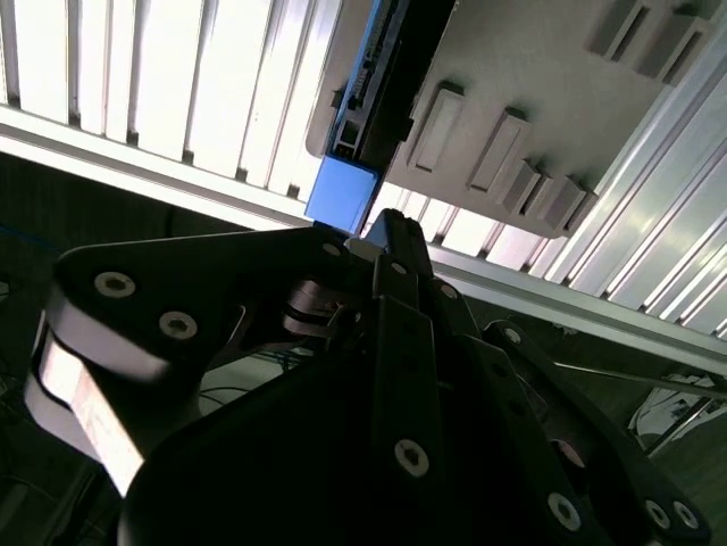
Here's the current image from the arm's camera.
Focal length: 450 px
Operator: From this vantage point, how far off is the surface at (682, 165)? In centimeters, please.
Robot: Somewhere near 32.0 cm.
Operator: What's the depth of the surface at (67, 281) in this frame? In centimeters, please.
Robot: The camera is 7.1 cm from the surface at (67, 281).
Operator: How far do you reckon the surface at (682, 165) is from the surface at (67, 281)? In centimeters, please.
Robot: Roughly 38.0 cm in a straight line.
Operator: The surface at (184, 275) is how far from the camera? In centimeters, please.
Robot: Looks like 8.5 cm.
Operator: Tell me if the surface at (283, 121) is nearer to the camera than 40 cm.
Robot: Yes
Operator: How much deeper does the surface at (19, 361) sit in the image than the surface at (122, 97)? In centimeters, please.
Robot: Roughly 127.4 cm.
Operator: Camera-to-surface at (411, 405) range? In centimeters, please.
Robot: Approximately 7.5 cm.
